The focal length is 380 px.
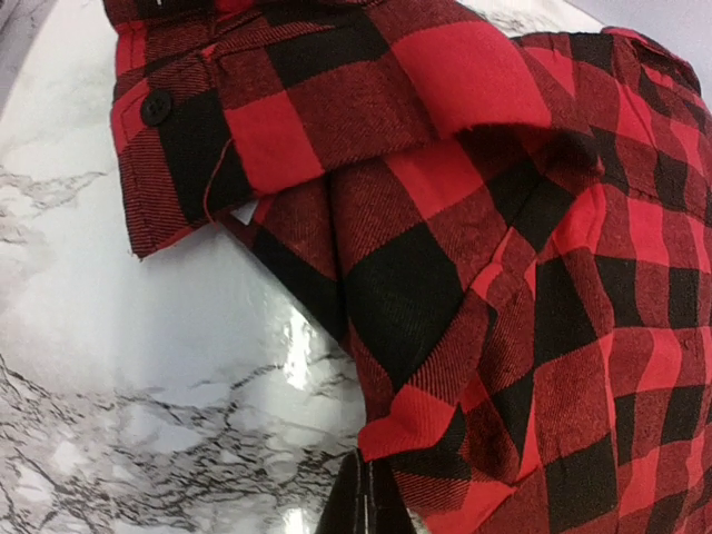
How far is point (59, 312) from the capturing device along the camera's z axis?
10.3 centimetres

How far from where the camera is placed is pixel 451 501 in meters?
0.109

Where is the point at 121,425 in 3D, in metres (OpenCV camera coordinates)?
(-0.083, 0.052, 0.104)

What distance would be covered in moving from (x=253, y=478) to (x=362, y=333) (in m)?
0.065

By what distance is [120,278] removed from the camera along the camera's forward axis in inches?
4.38

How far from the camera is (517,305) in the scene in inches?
5.25

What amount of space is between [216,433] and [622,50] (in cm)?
30.1

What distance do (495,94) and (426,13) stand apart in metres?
0.034

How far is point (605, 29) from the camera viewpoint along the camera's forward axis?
7.02 inches

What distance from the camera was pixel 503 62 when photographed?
0.091 metres

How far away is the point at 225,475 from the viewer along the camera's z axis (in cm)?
11.1

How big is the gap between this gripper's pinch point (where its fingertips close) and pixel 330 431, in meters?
0.033

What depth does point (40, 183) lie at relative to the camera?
10.5 centimetres

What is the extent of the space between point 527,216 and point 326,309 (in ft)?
0.283

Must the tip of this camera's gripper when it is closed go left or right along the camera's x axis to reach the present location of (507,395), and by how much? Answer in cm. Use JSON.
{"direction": "right", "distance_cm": 5.1}

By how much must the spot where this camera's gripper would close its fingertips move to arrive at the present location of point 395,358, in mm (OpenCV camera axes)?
(9, -28, 18)

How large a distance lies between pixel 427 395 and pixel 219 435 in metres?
0.071

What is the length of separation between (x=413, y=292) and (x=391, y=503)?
6.4 centimetres

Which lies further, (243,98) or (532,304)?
(532,304)

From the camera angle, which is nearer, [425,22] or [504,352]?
[425,22]

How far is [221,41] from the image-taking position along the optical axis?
0.102 m

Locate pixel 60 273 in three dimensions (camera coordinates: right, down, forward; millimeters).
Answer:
(-108, 0, 105)

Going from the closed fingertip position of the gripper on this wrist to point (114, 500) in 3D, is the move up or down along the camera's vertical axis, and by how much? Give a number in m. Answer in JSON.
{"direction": "down", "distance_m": 0.028}

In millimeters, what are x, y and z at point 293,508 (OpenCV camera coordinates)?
(-25, 84, 116)
